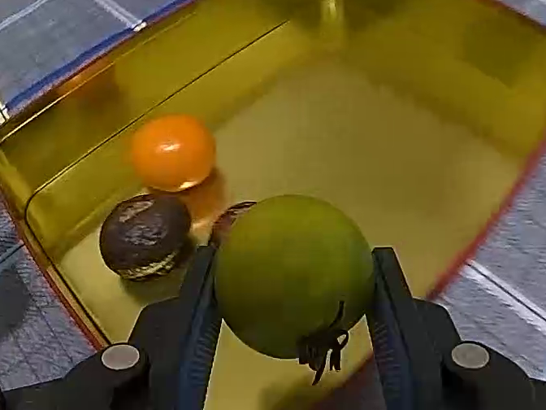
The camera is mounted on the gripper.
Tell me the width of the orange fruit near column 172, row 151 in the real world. Roughly 3.8 centimeters
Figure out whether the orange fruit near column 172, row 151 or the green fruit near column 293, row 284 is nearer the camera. The green fruit
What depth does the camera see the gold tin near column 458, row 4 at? Roughly 25.7 centimeters
